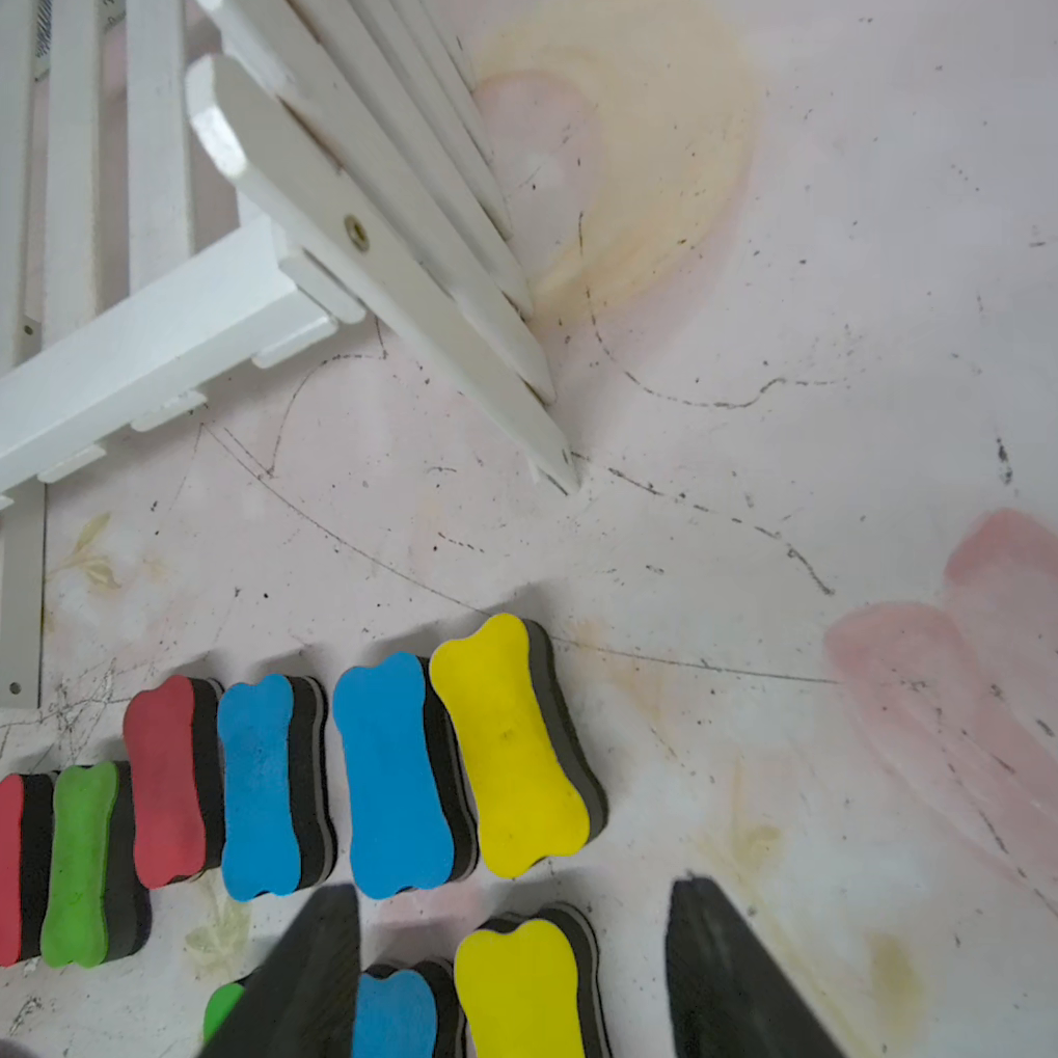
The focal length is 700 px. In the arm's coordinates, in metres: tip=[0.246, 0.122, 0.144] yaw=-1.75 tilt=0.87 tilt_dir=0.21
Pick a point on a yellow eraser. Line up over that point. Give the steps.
Yellow eraser: pixel (539, 796)
Where the gripper would land: (689, 841)
Gap right in the image ≈ -0.040 m
Gap up in the image ≈ 0.012 m
Image right, in the arm's axes = (cos(yaw), sin(yaw)) = (cos(-1.75), sin(-1.75)) = (-0.178, -0.984)
Image up, in the arm's axes = (-sin(yaw), cos(yaw)) = (0.984, -0.178)
Move = gap right × image right + gap up × image up = -0.040 × (-0.178, -0.984) + 0.012 × (0.984, -0.178) = (0.019, 0.037) m
Target = tip + move = (0.246, 0.122) + (0.019, 0.037) = (0.265, 0.159) m
Length of the move = √(0.019² + 0.037²) = 0.042 m
Lined up to begin with (within 0.02 m)? 0.042 ≥ 0.02, so no
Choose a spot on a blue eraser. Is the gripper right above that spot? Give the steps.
Blue eraser: pixel (414, 848)
Where the gripper would land: (689, 841)
Gap right in the image ≈ -0.084 m
Gap up in the image ≈ -0.004 m
Image right, in the arm's axes = (cos(yaw), sin(yaw)) = (cos(-1.75), sin(-1.75)) = (-0.178, -0.984)
Image up, in the arm's axes = (-sin(yaw), cos(yaw)) = (0.984, -0.178)
Move = gap right × image right + gap up × image up = -0.084 × (-0.178, -0.984) + (-0.004) × (0.984, -0.178) = (0.011, 0.083) m
Target = tip + move = (0.246, 0.122) + (0.011, 0.083) = (0.257, 0.205) m
Length of the move = √(0.011² + 0.083²) = 0.084 m
Lined up (within 0.02 m)? 0.084 ≥ 0.02, so no
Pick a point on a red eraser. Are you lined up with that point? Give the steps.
Red eraser: pixel (172, 713)
Where the gripper would land: (689, 841)
Gap right in the image ≈ -0.197 m
Gap up in the image ≈ 0.038 m
Image right, in the arm's axes = (cos(yaw), sin(yaw)) = (cos(-1.75), sin(-1.75)) = (-0.178, -0.984)
Image up, in the arm's axes = (-sin(yaw), cos(yaw)) = (0.984, -0.178)
Move = gap right × image right + gap up × image up = -0.197 × (-0.178, -0.984) + 0.038 × (0.984, -0.178) = (0.072, 0.187) m
Target = tip + move = (0.246, 0.122) + (0.072, 0.187) = (0.318, 0.309) m
Length of the move = √(0.072² + 0.187²) = 0.200 m
Lined up (within 0.02 m)? 0.200 ≥ 0.02, so no
